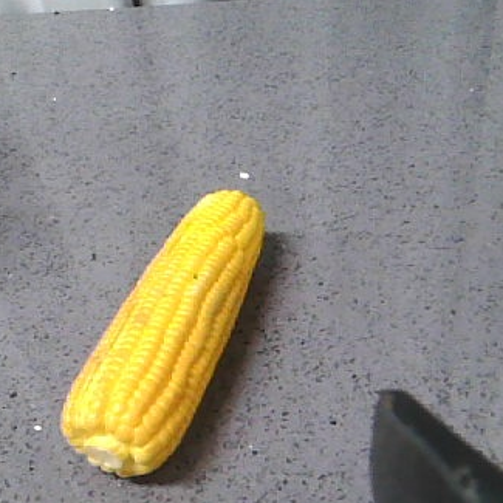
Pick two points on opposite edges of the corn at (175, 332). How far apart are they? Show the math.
Real size ≈ 4.8 cm
Endpoints: (125, 301), (217, 358)
Size in the image = √((217 - 125)² + (358 - 301)²) = 108 px
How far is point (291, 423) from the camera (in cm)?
32.9
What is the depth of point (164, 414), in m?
0.298
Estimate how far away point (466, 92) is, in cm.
50.1
